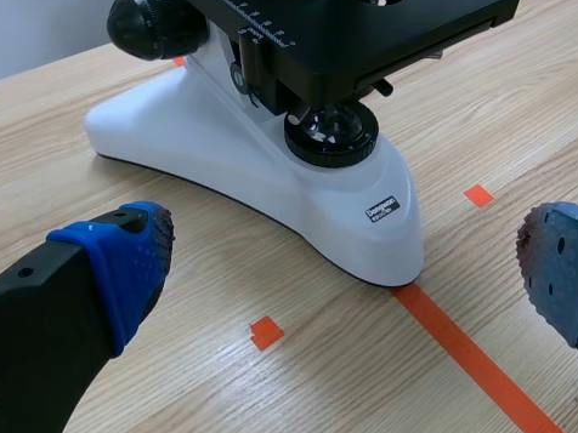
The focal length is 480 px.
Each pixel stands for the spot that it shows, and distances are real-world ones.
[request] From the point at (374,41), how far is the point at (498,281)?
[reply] 22 cm.
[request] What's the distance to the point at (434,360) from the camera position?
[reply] 31 cm.
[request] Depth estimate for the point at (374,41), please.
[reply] 22 cm.
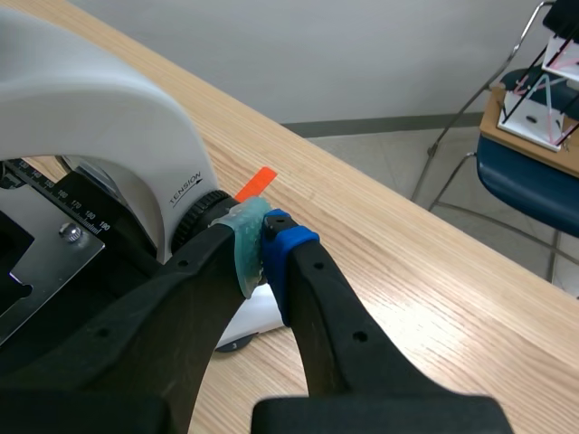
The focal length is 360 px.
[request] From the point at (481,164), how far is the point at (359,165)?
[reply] 54 cm.
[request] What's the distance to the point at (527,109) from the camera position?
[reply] 94 cm.
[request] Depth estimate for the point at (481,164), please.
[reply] 89 cm.
